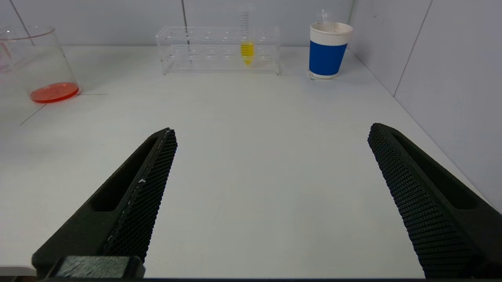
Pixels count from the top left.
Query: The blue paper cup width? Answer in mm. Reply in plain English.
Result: I'd put it at 62 mm.
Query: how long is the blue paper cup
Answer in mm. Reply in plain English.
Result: Approximately 110 mm.
